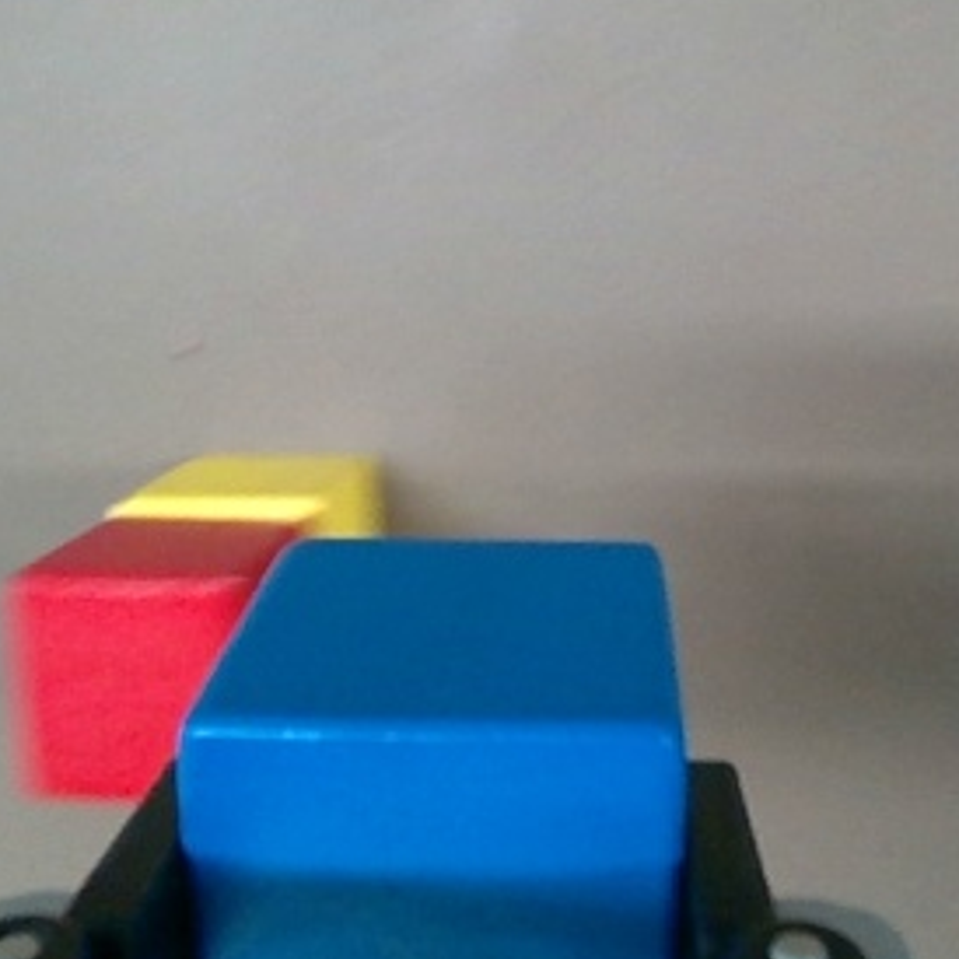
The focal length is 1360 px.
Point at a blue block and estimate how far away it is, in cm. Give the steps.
Pixel: (439, 887)
Endpoints: (180, 848), (680, 848)
Size in pixels = 680 − 180 = 500 px
Actual size ≈ 5.0 cm
Depth = focal length × actual size / size in pixels = 1360 × 5.0 / 500 = 13.6 cm
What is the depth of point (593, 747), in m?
0.129
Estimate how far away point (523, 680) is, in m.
0.139
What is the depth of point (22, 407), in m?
0.364
